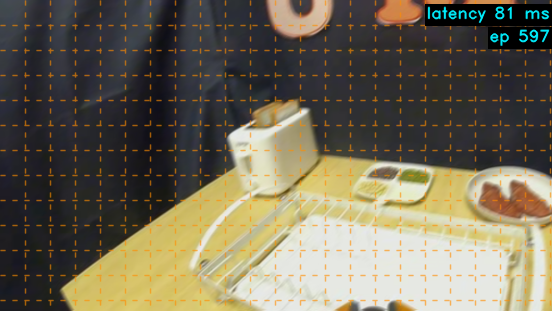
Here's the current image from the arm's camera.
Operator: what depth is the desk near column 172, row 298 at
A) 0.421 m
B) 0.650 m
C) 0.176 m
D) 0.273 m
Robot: A
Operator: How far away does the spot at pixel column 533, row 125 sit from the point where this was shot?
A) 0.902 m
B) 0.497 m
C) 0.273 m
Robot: B
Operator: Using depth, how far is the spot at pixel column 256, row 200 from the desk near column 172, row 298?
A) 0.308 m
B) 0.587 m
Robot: A
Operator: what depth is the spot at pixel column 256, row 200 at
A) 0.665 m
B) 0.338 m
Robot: A
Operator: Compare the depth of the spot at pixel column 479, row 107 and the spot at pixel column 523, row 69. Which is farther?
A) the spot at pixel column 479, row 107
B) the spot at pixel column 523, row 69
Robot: A
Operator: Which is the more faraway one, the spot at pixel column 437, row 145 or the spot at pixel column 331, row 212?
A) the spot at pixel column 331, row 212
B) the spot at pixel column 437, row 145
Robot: B
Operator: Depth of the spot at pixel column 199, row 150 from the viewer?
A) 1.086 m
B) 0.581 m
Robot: A
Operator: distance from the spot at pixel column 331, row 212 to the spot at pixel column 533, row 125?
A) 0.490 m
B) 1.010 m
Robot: A
